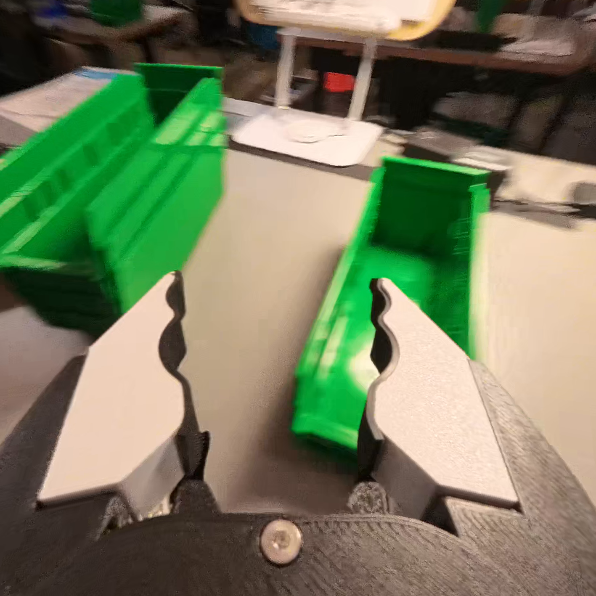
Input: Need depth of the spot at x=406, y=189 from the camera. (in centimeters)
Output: around 38.5 cm
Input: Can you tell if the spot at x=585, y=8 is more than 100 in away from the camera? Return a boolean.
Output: false
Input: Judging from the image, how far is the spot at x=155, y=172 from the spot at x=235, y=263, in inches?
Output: around 5.5 in
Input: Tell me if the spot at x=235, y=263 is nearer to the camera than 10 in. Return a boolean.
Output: false
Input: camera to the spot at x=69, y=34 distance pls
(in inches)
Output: around 79.0 in
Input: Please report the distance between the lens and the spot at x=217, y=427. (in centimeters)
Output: around 27.9 cm
